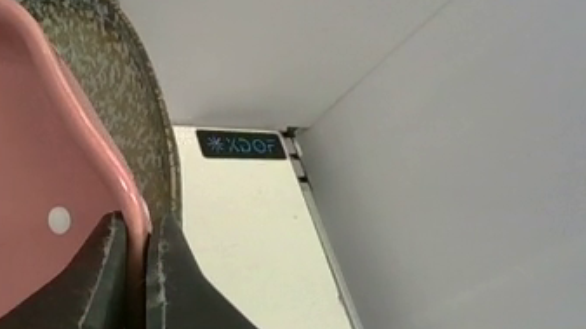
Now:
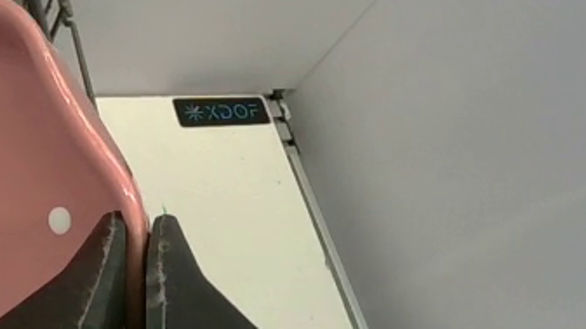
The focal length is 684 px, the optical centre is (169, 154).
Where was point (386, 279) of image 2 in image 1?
[397, 316]
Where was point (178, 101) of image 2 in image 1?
[200, 132]
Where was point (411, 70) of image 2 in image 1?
[430, 114]
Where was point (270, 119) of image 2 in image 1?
[286, 155]
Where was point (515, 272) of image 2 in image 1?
[530, 312]
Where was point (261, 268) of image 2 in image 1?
[279, 300]
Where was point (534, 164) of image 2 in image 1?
[552, 208]
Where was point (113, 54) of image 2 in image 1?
hidden
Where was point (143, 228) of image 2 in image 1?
on the gripper
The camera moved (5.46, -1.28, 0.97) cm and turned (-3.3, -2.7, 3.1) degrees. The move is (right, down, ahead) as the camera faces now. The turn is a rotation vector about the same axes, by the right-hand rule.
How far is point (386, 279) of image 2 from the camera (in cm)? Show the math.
In image 1: (397, 316)
Lens distortion: small
With the camera's turn undone = (397, 316) rotated by (3.3, 2.7, -3.1) degrees = (438, 264)
Parallax in x = 438 - 386 = 52 px
Pixels from centre = 438 - 169 = 269 px
Depth = (focal length · move right - pixels from centre · move ahead) / parallax = (684 · 5.46 - 269 · 0.97) / 52 = (3734.64 - 260.93) / 52 = 3473.71 / 52 = 66.8 cm
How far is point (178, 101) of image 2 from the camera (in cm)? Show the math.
In image 1: (200, 132)
Lens distortion: small
With the camera's turn undone = (200, 132) rotated by (3.3, 2.7, -3.1) degrees = (230, 90)
Parallax in x = 230 - 178 = 52 px
Pixels from centre = 230 - 169 = 61 px
Depth = (focal length · move right - pixels from centre · move ahead) / parallax = (684 · 5.46 - 61 · 0.97) / 52 = (3734.64 - 59.17) / 52 = 3675.47 / 52 = 70.7 cm
